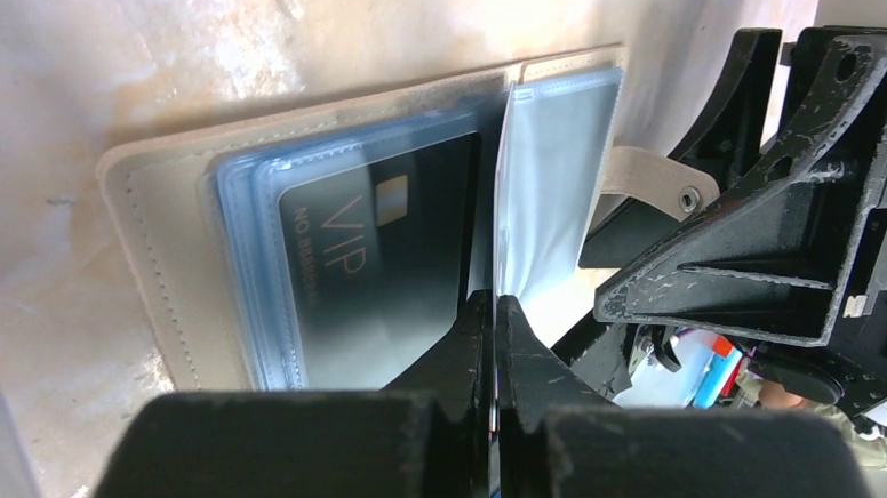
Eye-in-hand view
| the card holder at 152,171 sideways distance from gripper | 5.8 cm to the left. |
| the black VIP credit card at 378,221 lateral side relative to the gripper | Left. |
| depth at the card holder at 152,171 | 8.3 cm. |
